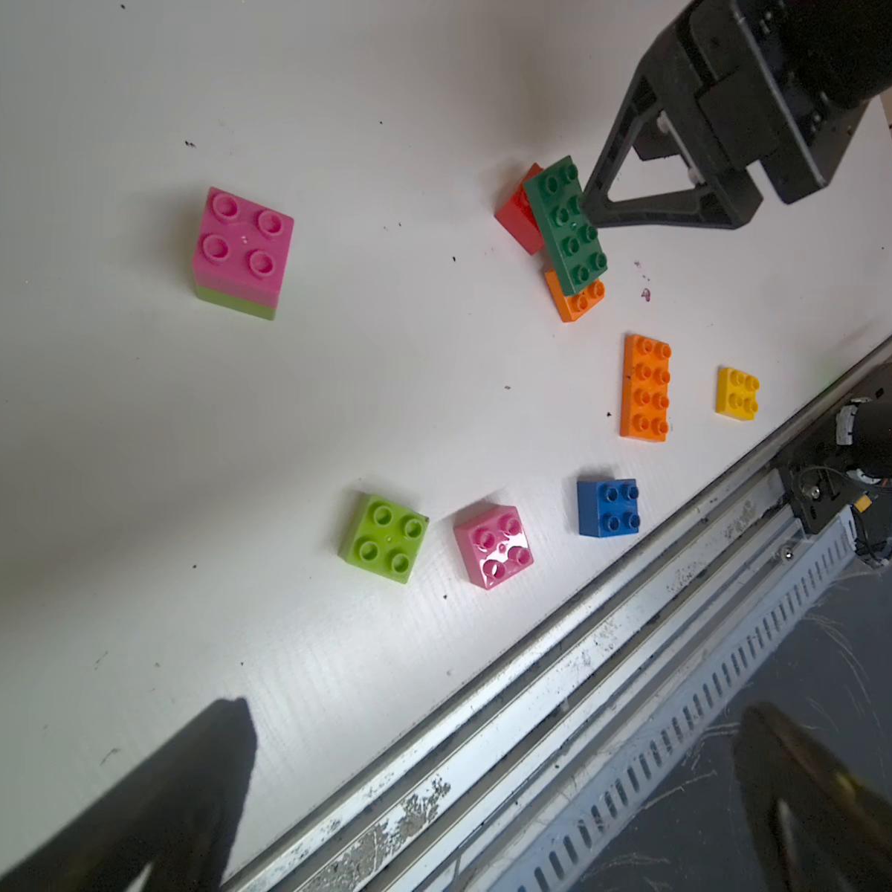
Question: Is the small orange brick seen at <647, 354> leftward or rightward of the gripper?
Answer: right

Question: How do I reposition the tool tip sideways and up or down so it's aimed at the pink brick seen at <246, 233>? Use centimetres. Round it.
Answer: 10 cm left / 7 cm up

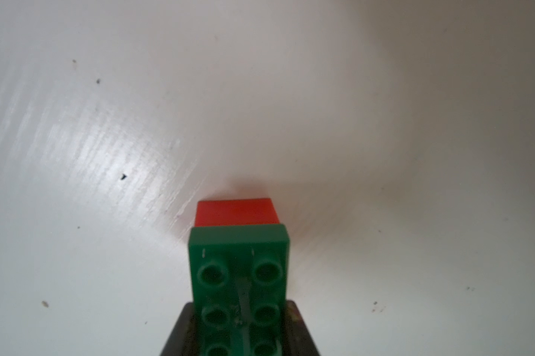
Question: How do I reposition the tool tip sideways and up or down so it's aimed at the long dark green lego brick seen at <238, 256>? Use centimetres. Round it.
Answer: 0 cm right / 3 cm up

